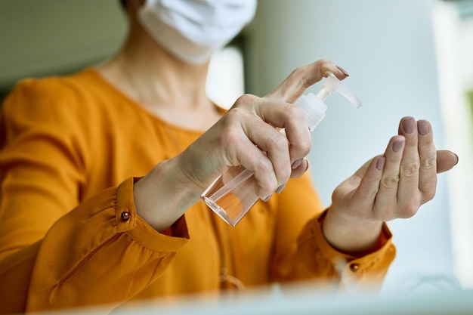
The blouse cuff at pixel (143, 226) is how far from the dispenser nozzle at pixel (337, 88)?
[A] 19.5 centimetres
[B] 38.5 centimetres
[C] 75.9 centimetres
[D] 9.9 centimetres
[A]
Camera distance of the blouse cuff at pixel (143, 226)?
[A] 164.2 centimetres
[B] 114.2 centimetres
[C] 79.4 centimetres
[C]
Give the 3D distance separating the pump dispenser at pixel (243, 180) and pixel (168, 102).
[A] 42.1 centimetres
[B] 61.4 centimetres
[A]
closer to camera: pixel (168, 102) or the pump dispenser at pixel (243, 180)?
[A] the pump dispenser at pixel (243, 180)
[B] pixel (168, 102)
[A]
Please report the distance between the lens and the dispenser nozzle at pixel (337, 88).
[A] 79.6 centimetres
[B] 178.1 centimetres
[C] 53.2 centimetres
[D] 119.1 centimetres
[A]
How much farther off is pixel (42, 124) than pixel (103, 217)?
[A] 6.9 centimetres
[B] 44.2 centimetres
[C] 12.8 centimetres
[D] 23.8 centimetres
[D]
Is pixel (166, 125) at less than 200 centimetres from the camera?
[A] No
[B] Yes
[B]
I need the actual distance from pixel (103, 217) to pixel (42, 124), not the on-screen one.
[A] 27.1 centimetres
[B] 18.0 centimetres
[A]
